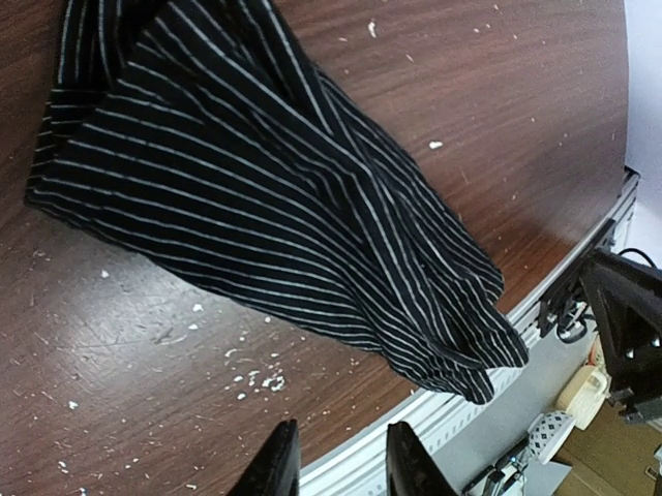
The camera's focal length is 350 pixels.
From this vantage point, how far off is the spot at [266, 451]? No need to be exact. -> About 8 centimetres from the camera.
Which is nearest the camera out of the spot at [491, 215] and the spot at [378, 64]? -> The spot at [378, 64] is nearer the lens.
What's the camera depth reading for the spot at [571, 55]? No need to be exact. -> Depth: 21 centimetres.
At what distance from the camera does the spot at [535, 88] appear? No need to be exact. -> Estimated at 20 centimetres.
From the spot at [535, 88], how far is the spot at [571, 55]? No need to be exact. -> 7 centimetres or so.
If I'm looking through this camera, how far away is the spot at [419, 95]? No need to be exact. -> Around 15 centimetres.
